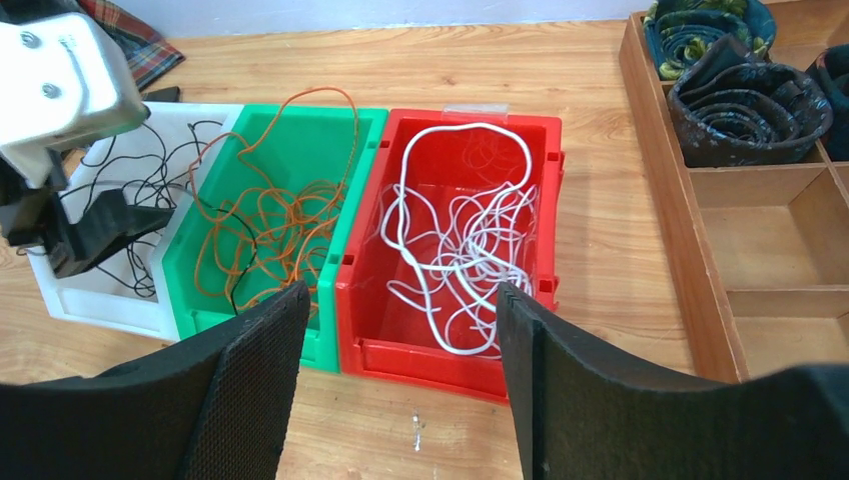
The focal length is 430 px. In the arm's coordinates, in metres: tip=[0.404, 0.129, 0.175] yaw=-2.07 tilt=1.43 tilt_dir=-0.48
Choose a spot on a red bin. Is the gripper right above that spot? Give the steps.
Red bin: at (437, 353)
Spot straight below the gripper: (444, 382)
Error right in the picture: about -0.002 m
Error up in the picture: about 0.015 m
Picture right, in the arm's axes = (cos(yaw), sin(yaw)) = (cos(-2.07), sin(-2.07)) = (-0.479, -0.878)
Picture up, in the arm's axes = (-sin(yaw), cos(yaw)) = (0.878, -0.479)
Move = error right * picture right + error up * picture up = -0.002 * (-0.479, -0.878) + 0.015 * (0.878, -0.479) = (0.014, -0.005) m
New position = tip + move = (0.404, 0.129) + (0.014, -0.005) = (0.418, 0.124) m
Length of the move = sqrt(0.014^2 + (-0.005)^2) = 0.015 m
Lined up (within 0.02 m)? 0.015 < 0.02, so yes
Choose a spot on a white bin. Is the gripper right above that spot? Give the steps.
White bin: at (110, 300)
Spot straight below the gripper: (444, 382)
Error right in the picture: about -0.241 m
Error up in the picture: about 0.062 m
Picture right, in the arm's axes = (cos(yaw), sin(yaw)) = (cos(-2.07), sin(-2.07)) = (-0.479, -0.878)
Picture up, in the arm's axes = (-sin(yaw), cos(yaw)) = (0.878, -0.479)
Move = error right * picture right + error up * picture up = -0.241 * (-0.479, -0.878) + 0.062 * (0.878, -0.479) = (0.170, 0.182) m
New position = tip + move = (0.404, 0.129) + (0.170, 0.182) = (0.574, 0.311) m
Length of the move = sqrt(0.170^2 + 0.182^2) = 0.249 m
Lined up (within 0.02 m)? 0.249 >= 0.02, so no
